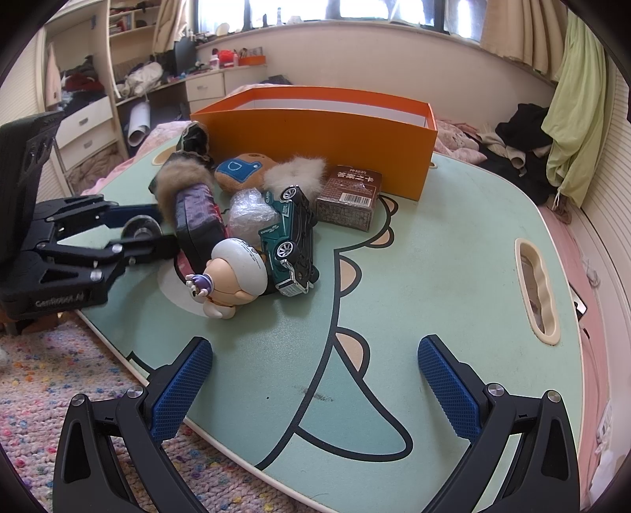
Query: How much distance separates the camera from the mint-green bench at pixel (453, 252)? No need to be exact. Reply in plain English.
Result: Depth: 0.16 m.
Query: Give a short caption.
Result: Toys and orange box on a green table
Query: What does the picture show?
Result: A pale green table holds an orange box and a pile of small items, including a toy car and a figurine, with black gripper parts around it in a cluttered room.
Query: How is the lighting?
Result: Daylight from the windows, fairly bright
Query: Please report the distance between the lens and the small white-capped figurine at pixel (233, 276). No need to be exact. Reply in plain English.
Result: Roughly 0.11 m.
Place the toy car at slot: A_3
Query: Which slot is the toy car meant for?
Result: The toy car is meant for slot A_3.
